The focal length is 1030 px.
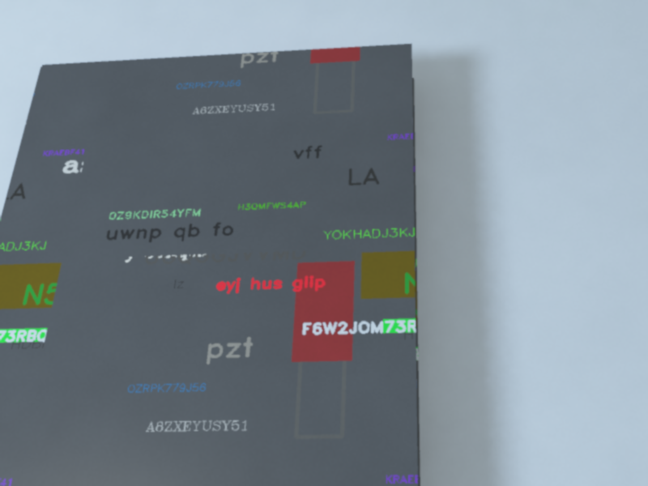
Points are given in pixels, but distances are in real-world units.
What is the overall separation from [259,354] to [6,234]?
100 millimetres

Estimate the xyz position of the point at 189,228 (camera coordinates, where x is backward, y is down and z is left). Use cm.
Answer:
(-33.2, -0.5, 4.3)

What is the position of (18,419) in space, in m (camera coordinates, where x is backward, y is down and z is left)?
(-0.300, 0.052, 0.089)

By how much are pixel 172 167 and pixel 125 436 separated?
3.85 inches

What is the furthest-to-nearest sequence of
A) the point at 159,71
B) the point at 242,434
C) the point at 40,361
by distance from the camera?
the point at 159,71 > the point at 40,361 > the point at 242,434

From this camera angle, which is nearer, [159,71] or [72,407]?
[72,407]

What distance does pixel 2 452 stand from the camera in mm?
295

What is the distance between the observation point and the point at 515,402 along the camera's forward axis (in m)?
0.305

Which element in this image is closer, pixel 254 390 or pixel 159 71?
pixel 254 390

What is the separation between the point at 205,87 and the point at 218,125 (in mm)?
20

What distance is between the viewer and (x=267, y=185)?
33.9 cm

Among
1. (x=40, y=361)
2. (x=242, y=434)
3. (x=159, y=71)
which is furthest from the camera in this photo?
(x=159, y=71)

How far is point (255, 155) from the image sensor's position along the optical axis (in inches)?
13.64

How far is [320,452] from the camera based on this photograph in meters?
0.283

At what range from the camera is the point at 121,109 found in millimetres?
366

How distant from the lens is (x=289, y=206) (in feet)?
1.091

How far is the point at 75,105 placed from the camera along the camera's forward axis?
1.213 feet

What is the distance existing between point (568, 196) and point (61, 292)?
16.9 cm

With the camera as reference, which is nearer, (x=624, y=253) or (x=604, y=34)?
(x=624, y=253)

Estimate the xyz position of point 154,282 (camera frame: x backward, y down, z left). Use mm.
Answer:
(-322, 12, 53)

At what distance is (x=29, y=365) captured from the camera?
0.310 metres

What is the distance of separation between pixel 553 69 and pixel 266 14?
0.380 feet
